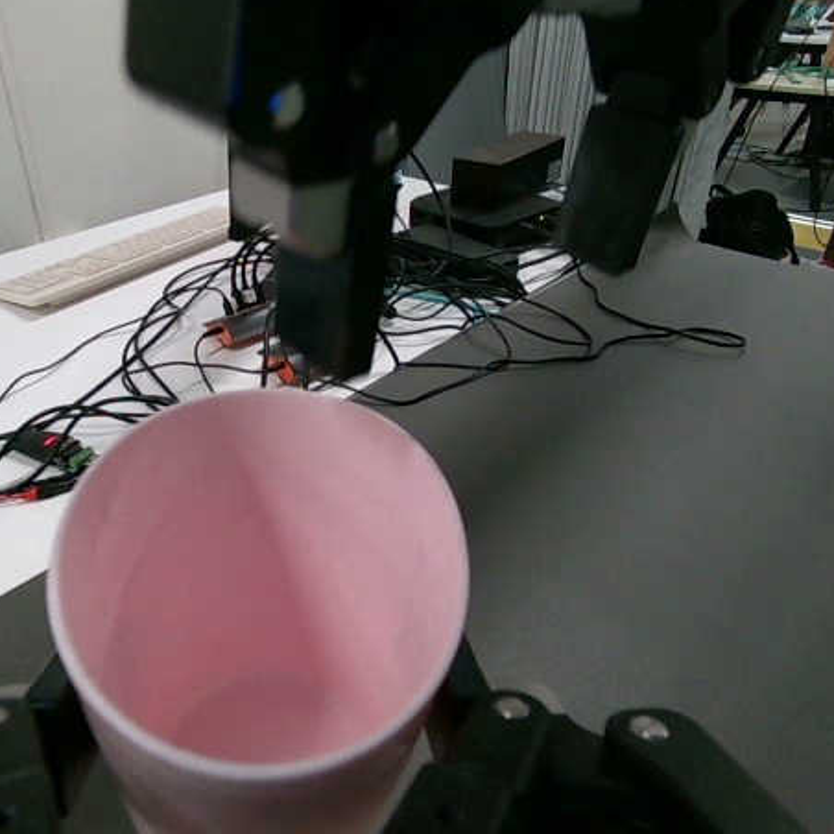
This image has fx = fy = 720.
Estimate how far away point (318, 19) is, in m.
0.128
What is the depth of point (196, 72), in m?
0.134
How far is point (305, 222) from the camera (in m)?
0.157
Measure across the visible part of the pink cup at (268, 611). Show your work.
Actual span ≈ 6.3 cm
Endpoints: (50, 611), (464, 611)
Apparent span = 464 - 50 = 414 px
